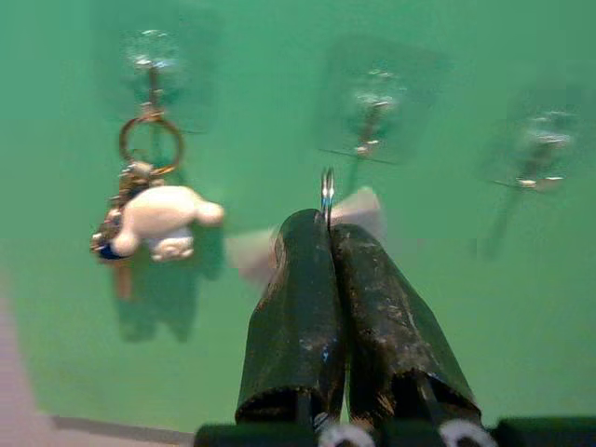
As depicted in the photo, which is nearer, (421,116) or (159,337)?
(421,116)

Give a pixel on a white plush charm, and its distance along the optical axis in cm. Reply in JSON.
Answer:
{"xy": [159, 219], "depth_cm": 16.9}

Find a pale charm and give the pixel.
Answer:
[358,208]

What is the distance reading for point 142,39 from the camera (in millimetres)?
150

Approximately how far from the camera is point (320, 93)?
16.4cm

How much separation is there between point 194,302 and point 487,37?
201 millimetres

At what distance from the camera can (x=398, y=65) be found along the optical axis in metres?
0.16

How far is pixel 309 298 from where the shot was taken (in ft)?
0.21

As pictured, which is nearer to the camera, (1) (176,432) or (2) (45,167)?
(2) (45,167)

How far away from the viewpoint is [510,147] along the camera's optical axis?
0.584 ft

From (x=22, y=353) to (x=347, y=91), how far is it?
10.42 inches

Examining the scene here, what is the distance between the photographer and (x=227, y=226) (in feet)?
0.65

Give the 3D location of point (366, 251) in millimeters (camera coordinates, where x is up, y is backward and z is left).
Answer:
(-7, -77, -14)

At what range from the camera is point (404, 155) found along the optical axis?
7.06 inches

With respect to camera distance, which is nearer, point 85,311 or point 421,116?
point 421,116

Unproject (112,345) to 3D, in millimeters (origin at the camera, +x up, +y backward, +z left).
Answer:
(-84, -246, 123)

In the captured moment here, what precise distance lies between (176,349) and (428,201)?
0.18m

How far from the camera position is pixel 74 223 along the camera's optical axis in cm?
19.2
